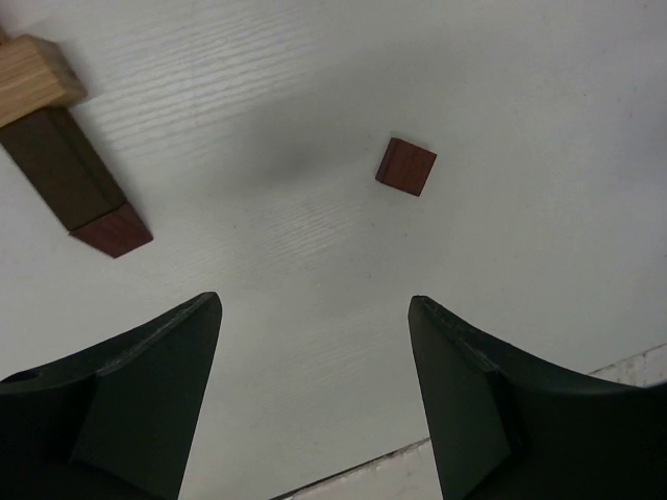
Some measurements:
**How far to the side of the end effector does the tan block near (38, 78) lie?**
left by 13.7 centimetres

**Compute the lateral displacement of the reddish-brown block near (406, 166) from the center of the fingertips.**
right by 5.4 centimetres

**How far ahead of the fingertips is the tan block near (38, 78), measured along the gripper's pointing direction?**
10.8 centimetres

